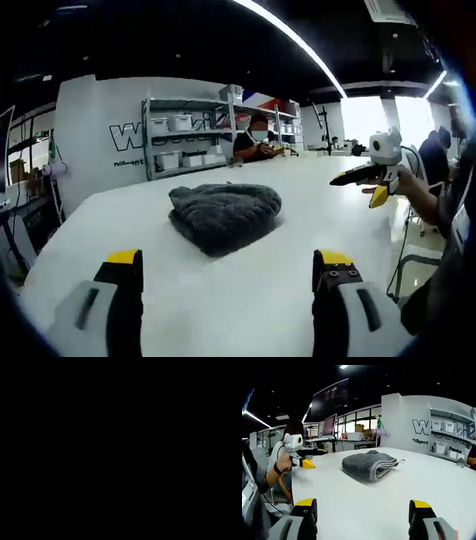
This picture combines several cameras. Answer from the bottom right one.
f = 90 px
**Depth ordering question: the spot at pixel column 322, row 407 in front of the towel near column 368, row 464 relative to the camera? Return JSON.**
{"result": false}

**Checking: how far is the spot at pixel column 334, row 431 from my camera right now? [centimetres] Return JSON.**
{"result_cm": 79}

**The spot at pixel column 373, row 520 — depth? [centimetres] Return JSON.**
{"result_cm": 12}

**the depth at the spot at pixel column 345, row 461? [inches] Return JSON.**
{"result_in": 14}

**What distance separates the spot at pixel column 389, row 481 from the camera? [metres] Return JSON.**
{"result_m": 0.26}

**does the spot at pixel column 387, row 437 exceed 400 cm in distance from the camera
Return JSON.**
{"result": false}

